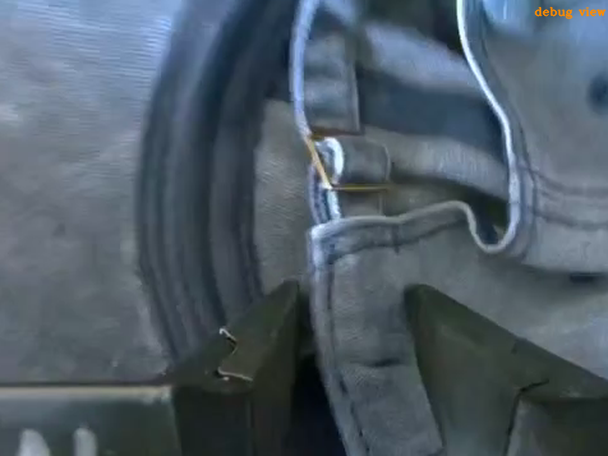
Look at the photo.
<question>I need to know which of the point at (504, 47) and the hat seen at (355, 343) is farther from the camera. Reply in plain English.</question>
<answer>Looks like the point at (504, 47).</answer>
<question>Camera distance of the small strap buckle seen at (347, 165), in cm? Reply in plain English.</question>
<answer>Around 10.2 centimeters.</answer>
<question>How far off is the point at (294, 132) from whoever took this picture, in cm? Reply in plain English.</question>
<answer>Depth: 10.8 centimeters.</answer>
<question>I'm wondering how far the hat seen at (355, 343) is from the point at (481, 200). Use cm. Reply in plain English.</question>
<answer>They're about 5.3 centimeters apart.</answer>
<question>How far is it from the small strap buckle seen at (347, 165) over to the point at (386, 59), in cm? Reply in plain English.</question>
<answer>3.5 centimeters or so.</answer>
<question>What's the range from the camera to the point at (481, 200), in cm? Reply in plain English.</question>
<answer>Roughly 11.3 centimeters from the viewpoint.</answer>
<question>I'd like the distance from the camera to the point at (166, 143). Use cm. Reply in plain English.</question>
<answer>Its depth is about 10.4 centimeters.</answer>
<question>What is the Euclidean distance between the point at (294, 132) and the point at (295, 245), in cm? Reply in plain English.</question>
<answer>Roughly 2.9 centimeters in a straight line.</answer>
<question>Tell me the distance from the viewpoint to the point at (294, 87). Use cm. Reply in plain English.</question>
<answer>Close to 10.9 centimeters.</answer>
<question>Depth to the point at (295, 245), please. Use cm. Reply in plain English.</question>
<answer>Somewhere near 10.7 centimeters.</answer>
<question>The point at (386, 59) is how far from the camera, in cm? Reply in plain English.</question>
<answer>Around 11.3 centimeters.</answer>
